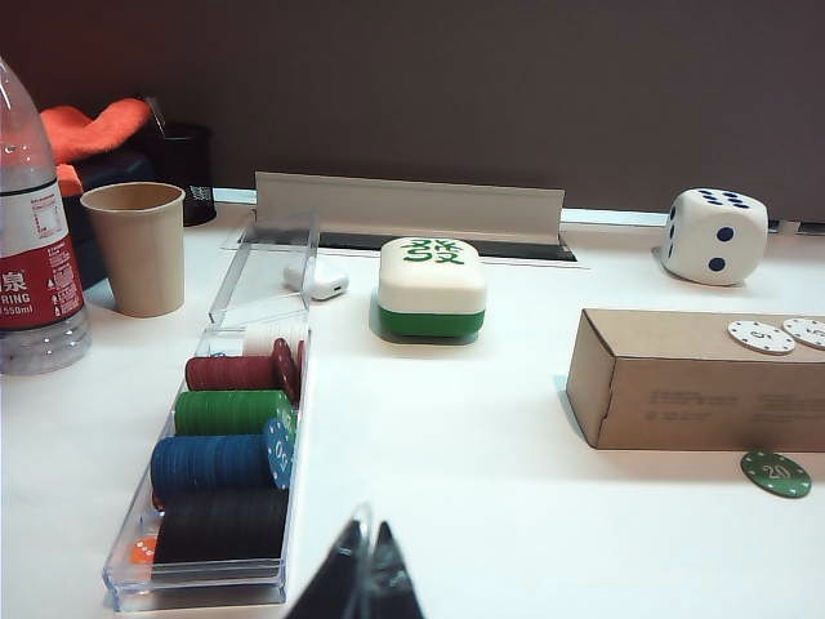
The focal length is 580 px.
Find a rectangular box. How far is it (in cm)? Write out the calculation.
Pixel: (703, 377)
Edges: (694, 450), (697, 312)
Apparent size = sqrt((697 - 694)^2 + (450 - 312)^2) = 138 px
True size ≈ 9.0 cm
Depth = focal length * true size / apparent size = 580 * 9.0 / 138 = 37.8 cm
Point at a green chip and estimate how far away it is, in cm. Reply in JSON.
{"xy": [774, 473], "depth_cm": 35.5}
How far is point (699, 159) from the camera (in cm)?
71.8
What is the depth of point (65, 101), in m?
0.674
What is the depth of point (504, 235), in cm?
70.7
